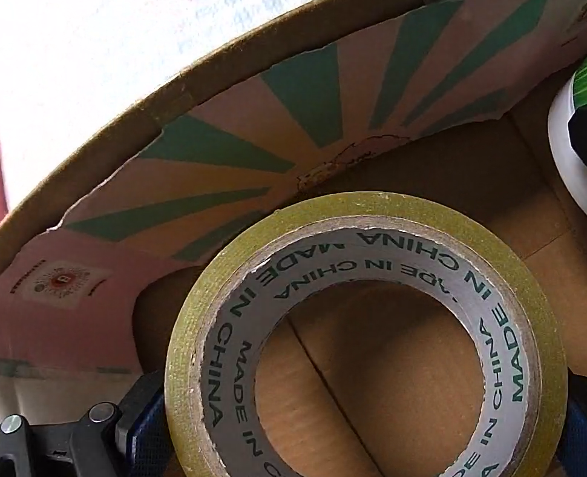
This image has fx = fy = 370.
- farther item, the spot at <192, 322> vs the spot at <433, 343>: The spot at <433, 343>.
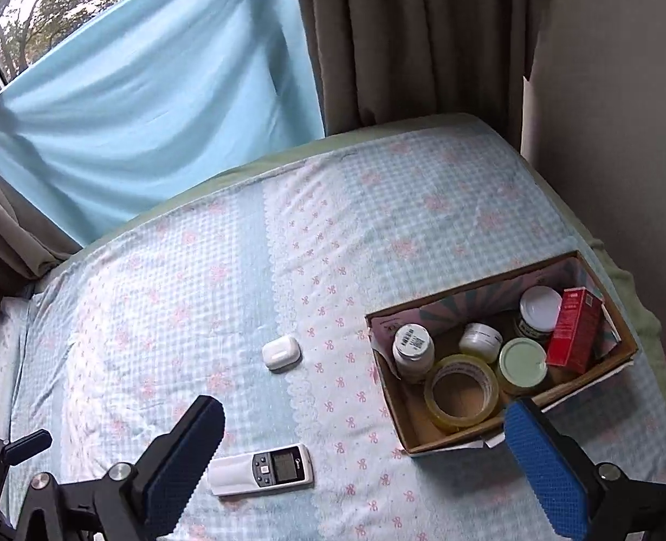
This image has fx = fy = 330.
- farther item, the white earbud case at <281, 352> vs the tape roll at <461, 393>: The white earbud case.
